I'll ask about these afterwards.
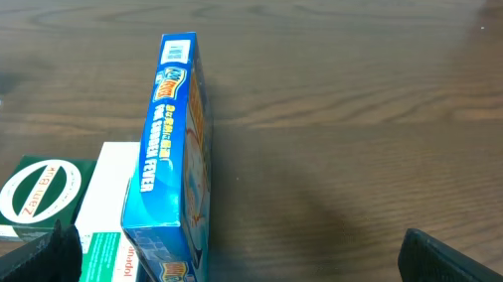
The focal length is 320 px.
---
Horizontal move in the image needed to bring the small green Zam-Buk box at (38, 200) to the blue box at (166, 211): right.
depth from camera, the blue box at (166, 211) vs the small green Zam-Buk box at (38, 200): closer
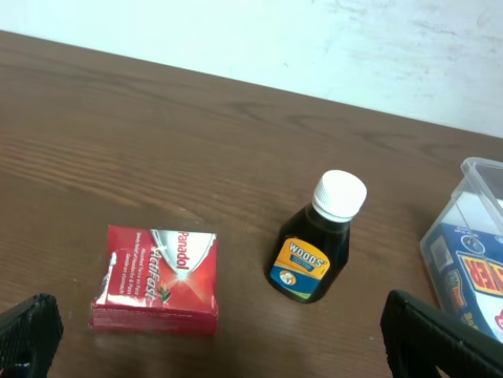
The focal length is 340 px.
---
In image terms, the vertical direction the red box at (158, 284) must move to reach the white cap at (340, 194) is up.
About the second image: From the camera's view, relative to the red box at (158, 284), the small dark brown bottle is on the right.
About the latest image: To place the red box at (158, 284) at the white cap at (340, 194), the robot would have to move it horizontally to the right in the image.
